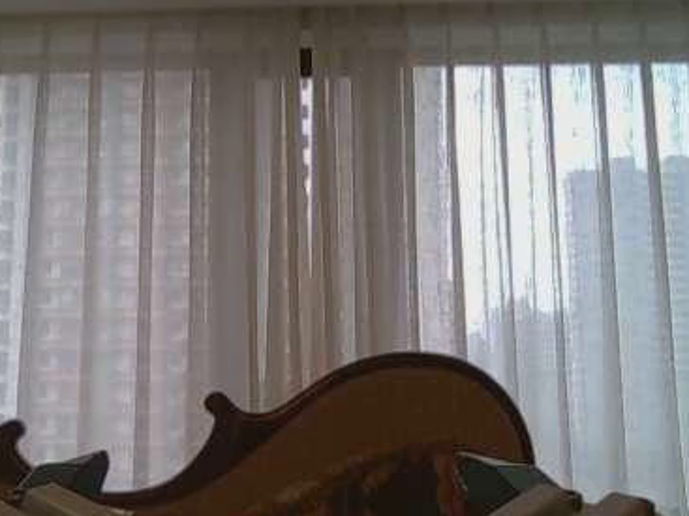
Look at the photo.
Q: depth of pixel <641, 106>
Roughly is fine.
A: ~2.8 m
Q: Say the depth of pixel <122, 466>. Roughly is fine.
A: ~2.4 m
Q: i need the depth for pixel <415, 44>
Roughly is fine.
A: ~2.8 m
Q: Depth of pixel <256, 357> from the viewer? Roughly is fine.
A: ~2.5 m
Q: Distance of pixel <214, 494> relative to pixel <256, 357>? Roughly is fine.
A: ~0.8 m
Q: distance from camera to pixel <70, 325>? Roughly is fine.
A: ~2.5 m
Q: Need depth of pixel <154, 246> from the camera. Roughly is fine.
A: ~2.6 m
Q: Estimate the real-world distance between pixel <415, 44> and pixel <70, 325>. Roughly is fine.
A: ~1.6 m
